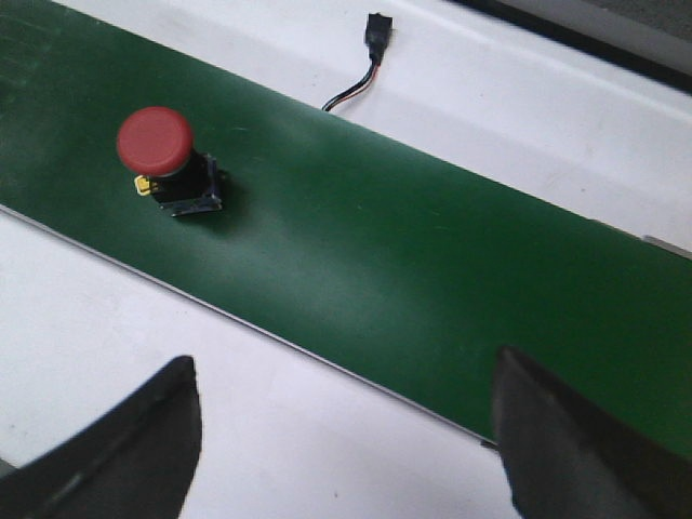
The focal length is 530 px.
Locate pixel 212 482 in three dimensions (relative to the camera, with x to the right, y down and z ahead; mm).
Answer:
(-87, 158, 360)

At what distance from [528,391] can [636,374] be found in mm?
256

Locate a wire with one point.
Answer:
(370, 49)

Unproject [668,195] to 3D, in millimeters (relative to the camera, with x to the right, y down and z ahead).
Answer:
(246, -39, 406)

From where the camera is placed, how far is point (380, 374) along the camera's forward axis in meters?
0.308

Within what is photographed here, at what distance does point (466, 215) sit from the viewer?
333 millimetres

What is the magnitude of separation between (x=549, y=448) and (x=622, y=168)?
384 mm

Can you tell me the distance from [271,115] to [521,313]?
7.92 inches

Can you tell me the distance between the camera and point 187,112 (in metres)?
0.353

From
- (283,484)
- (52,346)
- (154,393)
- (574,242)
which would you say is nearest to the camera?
(154,393)

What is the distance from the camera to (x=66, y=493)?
66mm

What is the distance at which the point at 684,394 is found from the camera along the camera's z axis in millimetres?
304

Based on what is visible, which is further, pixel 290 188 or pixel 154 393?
pixel 290 188

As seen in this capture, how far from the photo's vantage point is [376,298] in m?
0.320

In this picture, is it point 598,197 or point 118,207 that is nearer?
point 118,207

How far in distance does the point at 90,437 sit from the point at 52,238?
37.5 centimetres

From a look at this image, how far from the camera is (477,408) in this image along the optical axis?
30.4 centimetres

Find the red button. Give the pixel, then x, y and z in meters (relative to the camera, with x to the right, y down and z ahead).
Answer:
(168, 161), at (-0.089, -0.044, 0.273)

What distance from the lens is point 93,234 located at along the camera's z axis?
33.3cm
